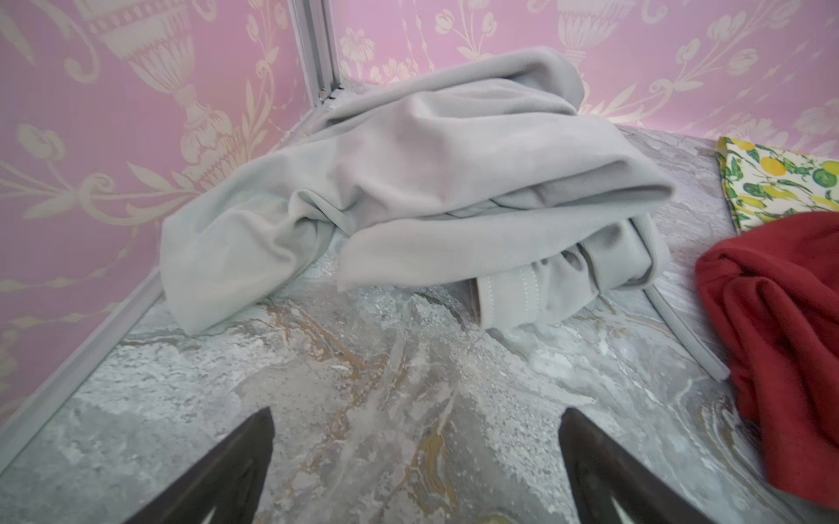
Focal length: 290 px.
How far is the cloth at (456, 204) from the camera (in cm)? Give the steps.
Real size ≈ 29.1 cm
Opposite edges: (161, 272), (651, 161)
Size in pixels = √((651 - 161)² + (272 - 161)²) = 502 px
Distance = focal length × real size / size in pixels = 290 × 29.1 / 502 = 16.8 cm
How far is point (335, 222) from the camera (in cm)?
21.7
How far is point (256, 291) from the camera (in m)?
0.195
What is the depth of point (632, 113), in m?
0.370
